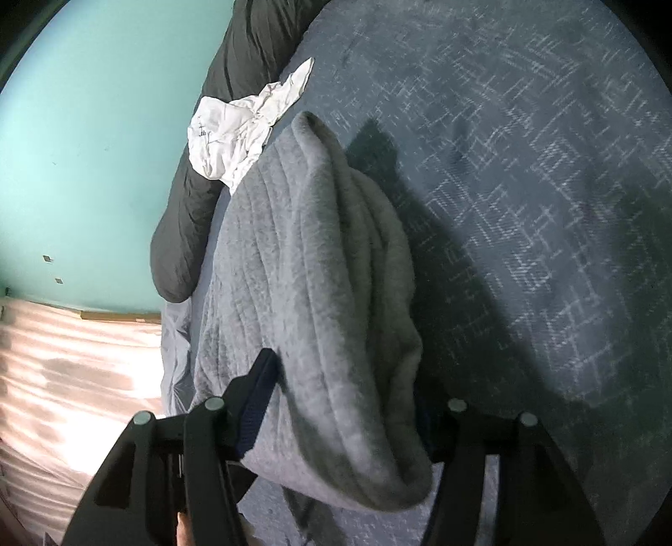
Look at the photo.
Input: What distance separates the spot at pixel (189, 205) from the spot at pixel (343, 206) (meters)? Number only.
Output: 0.777
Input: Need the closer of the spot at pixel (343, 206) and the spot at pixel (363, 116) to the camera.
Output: spot at pixel (343, 206)
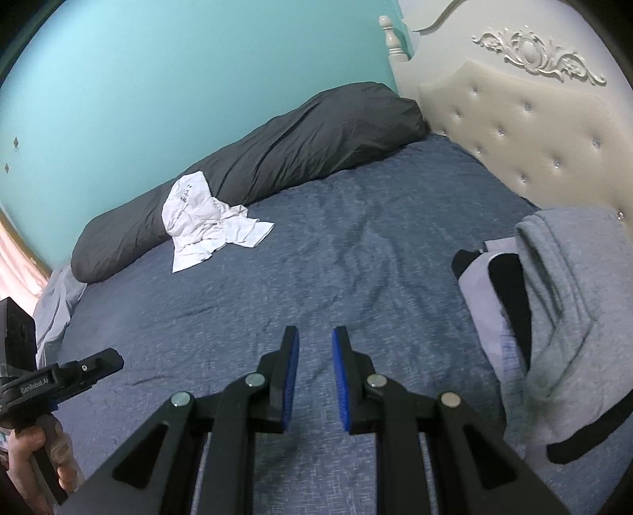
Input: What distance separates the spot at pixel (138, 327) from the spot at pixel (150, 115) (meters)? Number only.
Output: 0.886
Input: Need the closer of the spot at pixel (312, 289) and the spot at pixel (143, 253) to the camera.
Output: spot at pixel (312, 289)
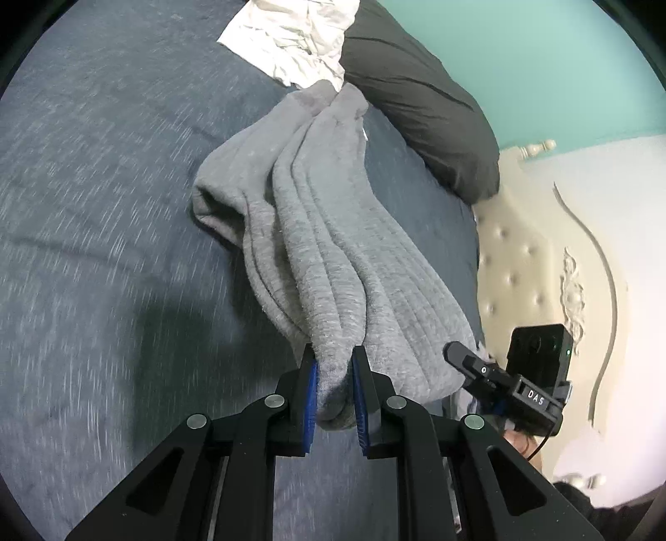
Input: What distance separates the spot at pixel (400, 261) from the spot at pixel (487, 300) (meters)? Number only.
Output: 0.810
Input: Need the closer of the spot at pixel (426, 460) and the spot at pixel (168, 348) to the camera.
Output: spot at pixel (426, 460)
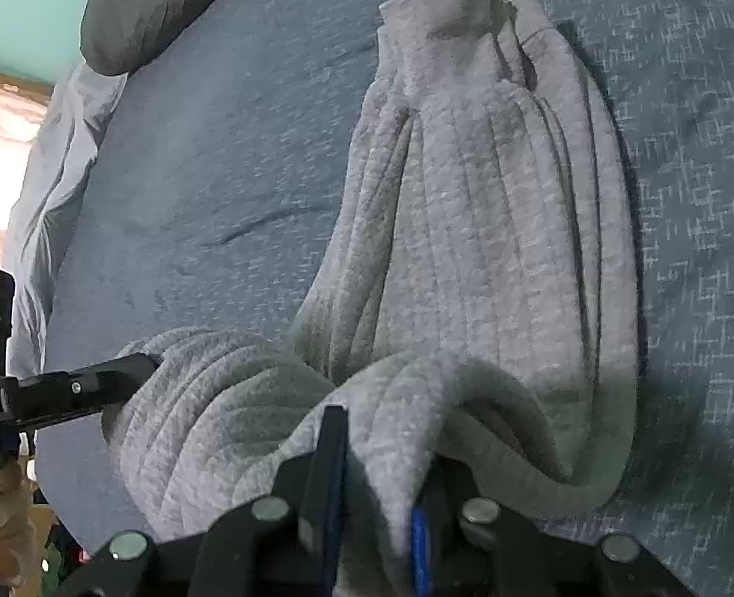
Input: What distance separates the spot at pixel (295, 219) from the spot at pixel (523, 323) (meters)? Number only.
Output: 0.243
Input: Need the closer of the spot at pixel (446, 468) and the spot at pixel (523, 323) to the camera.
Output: spot at pixel (446, 468)
